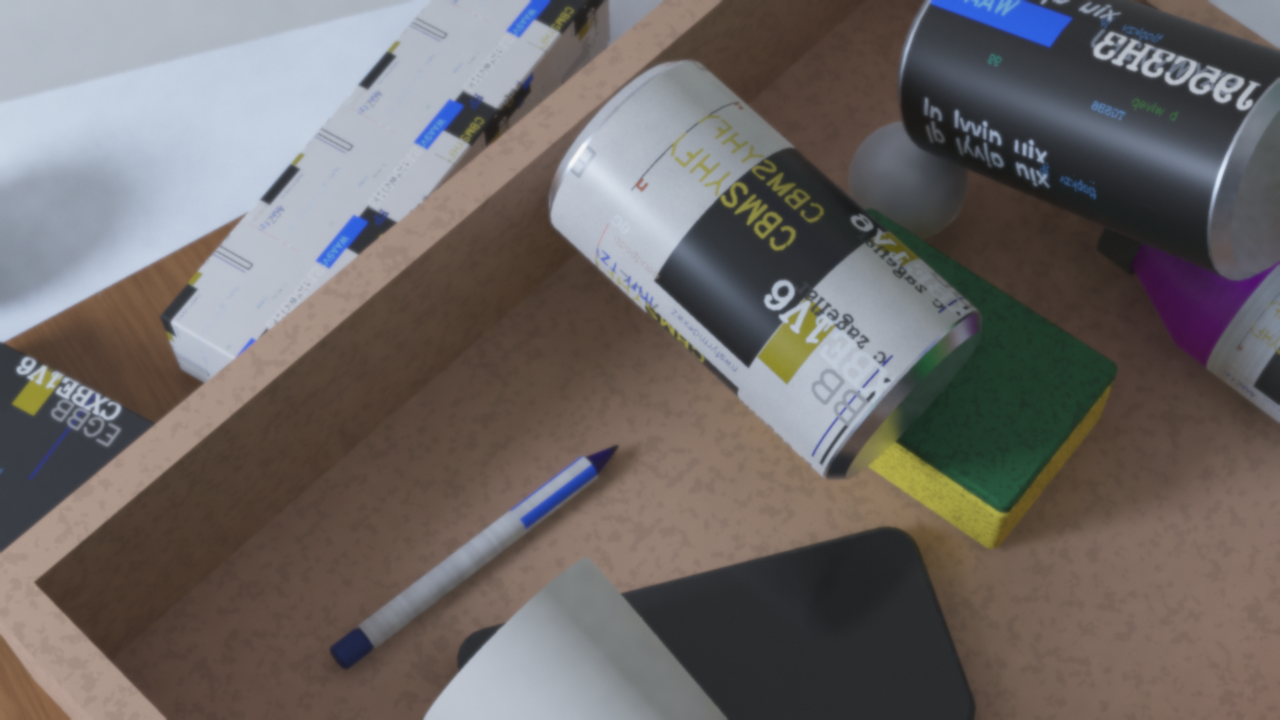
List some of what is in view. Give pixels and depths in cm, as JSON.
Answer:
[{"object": "pen", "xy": [469, 559], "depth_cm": 66.7}, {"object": "ball", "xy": [906, 182], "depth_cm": 70.0}]

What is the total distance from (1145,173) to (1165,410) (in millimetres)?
112

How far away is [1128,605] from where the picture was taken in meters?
0.67

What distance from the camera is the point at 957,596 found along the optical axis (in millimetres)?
668

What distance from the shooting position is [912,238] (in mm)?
692

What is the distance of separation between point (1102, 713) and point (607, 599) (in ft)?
0.53

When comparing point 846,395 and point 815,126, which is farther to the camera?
point 815,126

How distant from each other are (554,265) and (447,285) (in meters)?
0.06

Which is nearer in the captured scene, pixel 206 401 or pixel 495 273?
pixel 206 401

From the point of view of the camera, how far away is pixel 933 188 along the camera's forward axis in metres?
0.70

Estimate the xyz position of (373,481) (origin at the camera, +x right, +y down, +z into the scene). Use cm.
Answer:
(-8.5, 3.9, 69.0)

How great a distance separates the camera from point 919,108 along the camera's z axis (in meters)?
0.67

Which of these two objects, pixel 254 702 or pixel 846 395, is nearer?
pixel 846 395

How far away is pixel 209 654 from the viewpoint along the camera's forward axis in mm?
662

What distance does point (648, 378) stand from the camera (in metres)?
0.71

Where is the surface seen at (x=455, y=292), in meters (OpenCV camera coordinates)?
(-0.058, -0.021, 0.679)

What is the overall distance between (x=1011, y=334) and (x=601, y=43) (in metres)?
0.19

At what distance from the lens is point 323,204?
70.1 centimetres
